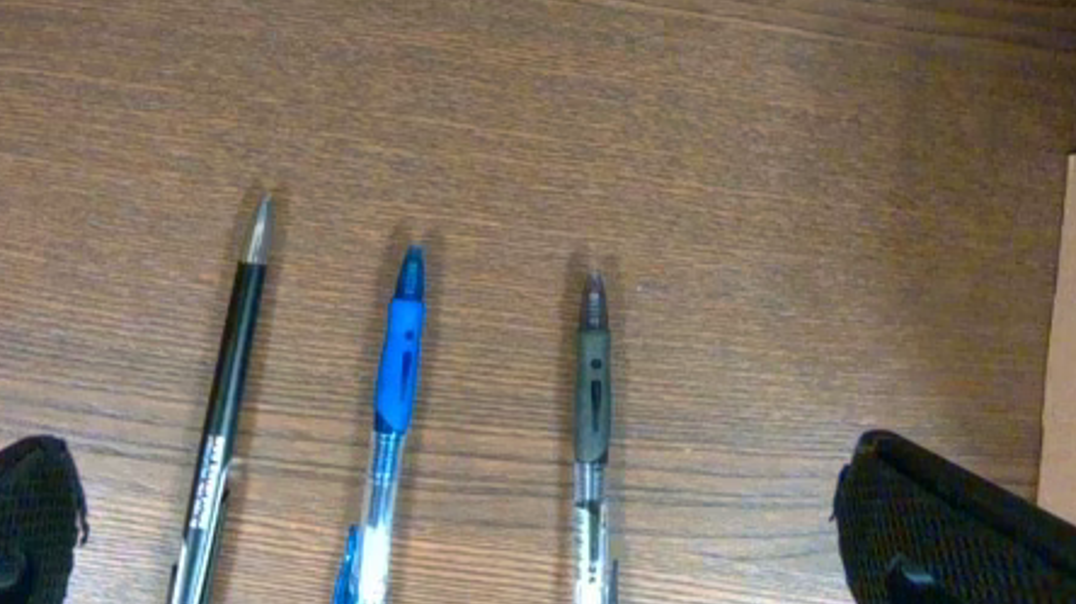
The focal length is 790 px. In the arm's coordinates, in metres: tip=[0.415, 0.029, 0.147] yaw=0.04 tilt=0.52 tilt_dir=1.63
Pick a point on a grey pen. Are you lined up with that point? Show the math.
Grey pen: at (592, 389)
Going straight down, the gripper lands at: (476, 333)
Gap right in the picture: about 0.036 m
Gap up in the picture: about -0.016 m
Picture right, in the arm's axes = (cos(yaw), sin(yaw)) = (cos(0.04), sin(0.04)) = (0.999, 0.040)
Picture up, in the arm's axes = (-sin(yaw), cos(yaw)) = (-0.040, 0.999)
Move = gap right * picture right + gap up * picture up = 0.036 * (0.999, 0.040) + (-0.016) * (-0.040, 0.999) = (0.037, -0.015) m
Target = tip + move = (0.415, 0.029) + (0.037, -0.015) = (0.452, 0.014) m
Length of the move = sqrt(0.037^2 + (-0.015)^2) = 0.040 m
Lined up (within 0.02 m)? 0.040 >= 0.02, so no
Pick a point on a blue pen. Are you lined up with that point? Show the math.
Blue pen: at (364, 563)
Going straight down, the gripper lands at: (476, 333)
Gap right in the picture: about -0.034 m
Gap up in the picture: about -0.071 m
Picture right, in the arm's axes = (cos(yaw), sin(yaw)) = (cos(0.04), sin(0.04)) = (0.999, 0.040)
Picture up, in the arm's axes = (-sin(yaw), cos(yaw)) = (-0.040, 0.999)
Move = gap right * picture right + gap up * picture up = -0.034 * (0.999, 0.040) + (-0.071) * (-0.040, 0.999) = (-0.031, -0.072) m
Target = tip + move = (0.415, 0.029) + (-0.031, -0.072) = (0.384, -0.043) m
Length of the move = sqrt((-0.031)^2 + (-0.072)^2) = 0.078 m
Lined up (within 0.02 m)? 0.078 >= 0.02, so no
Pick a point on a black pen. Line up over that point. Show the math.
Black pen: at (209, 488)
Going straight down, the gripper lands at: (476, 333)
Gap right in the picture: about -0.081 m
Gap up in the picture: about -0.048 m
Picture right, in the arm's axes = (cos(yaw), sin(yaw)) = (cos(0.04), sin(0.04)) = (0.999, 0.040)
Picture up, in the arm's axes = (-sin(yaw), cos(yaw)) = (-0.040, 0.999)
Move = gap right * picture right + gap up * picture up = -0.081 * (0.999, 0.040) + (-0.048) * (-0.040, 0.999) = (-0.079, -0.051) m
Target = tip + move = (0.415, 0.029) + (-0.079, -0.051) = (0.336, -0.022) m
Length of the move = sqrt((-0.079)^2 + (-0.051)^2) = 0.094 m
Lined up to begin with (within 0.02 m)? 0.094 >= 0.02, so no
